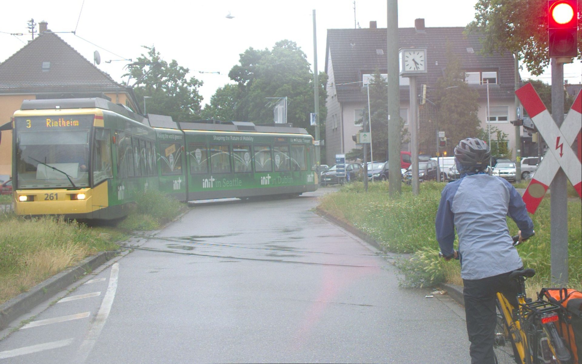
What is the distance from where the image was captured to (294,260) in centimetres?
1615

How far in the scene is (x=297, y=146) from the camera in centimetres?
4750

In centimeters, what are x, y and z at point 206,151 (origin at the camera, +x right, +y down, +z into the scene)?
(-324, -103, 4072)

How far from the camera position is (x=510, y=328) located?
6.10 meters

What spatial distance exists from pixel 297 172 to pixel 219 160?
6651mm

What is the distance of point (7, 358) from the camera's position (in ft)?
27.9

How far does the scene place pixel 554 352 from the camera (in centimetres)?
544

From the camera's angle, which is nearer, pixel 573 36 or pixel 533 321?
pixel 533 321

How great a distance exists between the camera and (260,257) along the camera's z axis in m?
17.0

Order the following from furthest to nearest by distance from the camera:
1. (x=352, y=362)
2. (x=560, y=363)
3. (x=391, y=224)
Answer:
(x=391, y=224)
(x=352, y=362)
(x=560, y=363)

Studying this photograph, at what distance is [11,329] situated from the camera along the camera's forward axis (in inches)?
350

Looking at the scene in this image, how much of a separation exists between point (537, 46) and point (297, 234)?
1824cm

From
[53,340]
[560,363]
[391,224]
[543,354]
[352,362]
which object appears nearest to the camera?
[560,363]

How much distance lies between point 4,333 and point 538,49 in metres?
30.8

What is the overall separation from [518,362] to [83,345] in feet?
12.8

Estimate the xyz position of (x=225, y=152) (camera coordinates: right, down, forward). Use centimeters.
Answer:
(-254, -105, 4196)

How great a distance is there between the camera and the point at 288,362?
7.99 metres

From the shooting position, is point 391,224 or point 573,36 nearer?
point 391,224

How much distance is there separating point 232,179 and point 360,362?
34759 mm

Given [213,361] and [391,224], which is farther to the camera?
[391,224]

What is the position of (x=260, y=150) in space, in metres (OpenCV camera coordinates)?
(-1.20, -1.17, 44.53)

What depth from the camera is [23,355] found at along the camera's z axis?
8651mm

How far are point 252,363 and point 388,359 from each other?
1.07m
